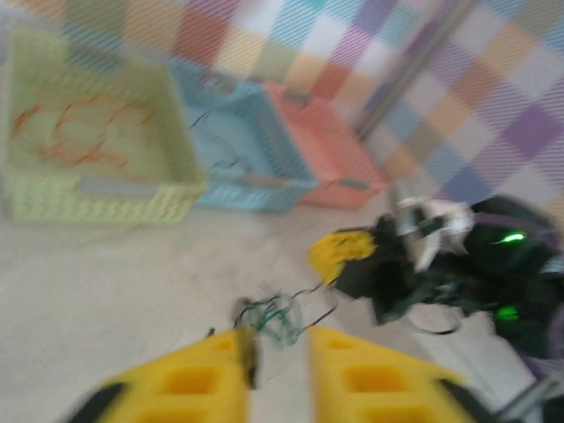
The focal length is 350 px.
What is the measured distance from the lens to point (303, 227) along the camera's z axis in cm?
61.7

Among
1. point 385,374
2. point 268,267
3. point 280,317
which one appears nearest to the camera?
point 385,374

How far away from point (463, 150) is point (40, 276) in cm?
86.7

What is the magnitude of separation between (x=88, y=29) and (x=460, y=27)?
81.7 cm

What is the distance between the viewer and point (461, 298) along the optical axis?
350mm

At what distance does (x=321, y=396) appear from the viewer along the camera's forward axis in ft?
0.206

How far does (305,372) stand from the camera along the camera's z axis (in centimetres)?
42.3

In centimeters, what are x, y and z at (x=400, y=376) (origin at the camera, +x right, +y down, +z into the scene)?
(2.2, 3.1, 6.6)

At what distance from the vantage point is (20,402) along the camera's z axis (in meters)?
0.275

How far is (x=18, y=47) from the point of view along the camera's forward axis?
45.8cm

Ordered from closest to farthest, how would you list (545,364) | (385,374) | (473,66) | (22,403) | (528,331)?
(385,374)
(22,403)
(528,331)
(545,364)
(473,66)

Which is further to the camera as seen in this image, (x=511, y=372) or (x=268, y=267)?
(x=511, y=372)

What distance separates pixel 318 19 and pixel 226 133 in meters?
0.310

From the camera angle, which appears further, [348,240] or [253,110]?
[253,110]

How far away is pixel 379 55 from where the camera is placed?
34.14 inches

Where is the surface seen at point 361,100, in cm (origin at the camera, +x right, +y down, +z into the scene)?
(22.0, -30.7, 96.8)

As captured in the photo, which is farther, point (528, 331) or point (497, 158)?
point (497, 158)

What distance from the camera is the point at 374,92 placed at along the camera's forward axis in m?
0.966

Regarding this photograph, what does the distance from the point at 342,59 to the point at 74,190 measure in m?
0.689

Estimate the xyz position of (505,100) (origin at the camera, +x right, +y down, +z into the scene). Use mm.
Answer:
(493, -245, 771)

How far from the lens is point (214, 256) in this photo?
1.553ft

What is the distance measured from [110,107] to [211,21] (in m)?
0.244

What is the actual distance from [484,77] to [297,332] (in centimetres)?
73.4
